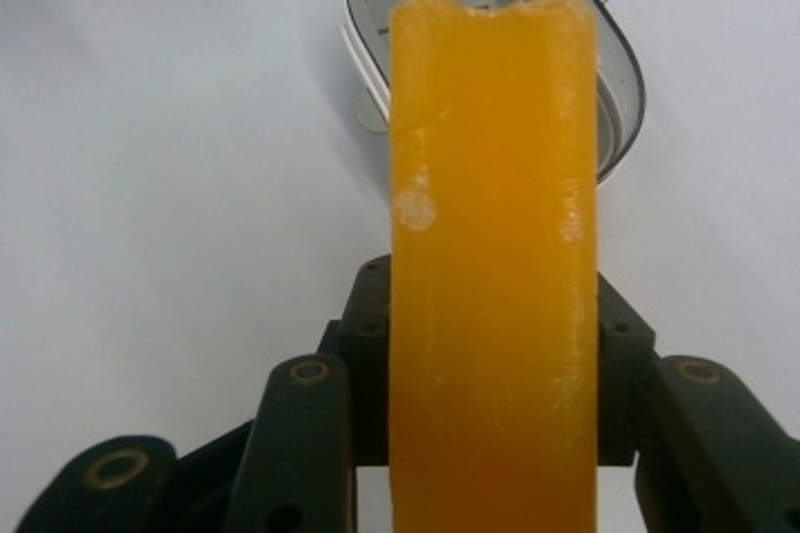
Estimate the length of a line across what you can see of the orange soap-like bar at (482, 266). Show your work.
Physical span: about 3.0 cm
Opposite edges: (392, 266), (594, 266)
Span in the image = 594 - 392 = 202 px
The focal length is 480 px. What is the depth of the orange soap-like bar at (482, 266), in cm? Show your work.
Distance from the camera = focal length * physical span / span in the image = 480 * 3.0 / 202 = 7.1 cm
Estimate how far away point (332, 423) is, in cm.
6.2
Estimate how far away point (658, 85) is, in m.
0.232
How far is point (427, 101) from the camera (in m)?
0.071
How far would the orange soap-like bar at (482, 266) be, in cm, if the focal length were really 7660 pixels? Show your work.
Distance from the camera = focal length * physical span / span in the image = 7660 * 3.0 / 202 = 113.8 cm
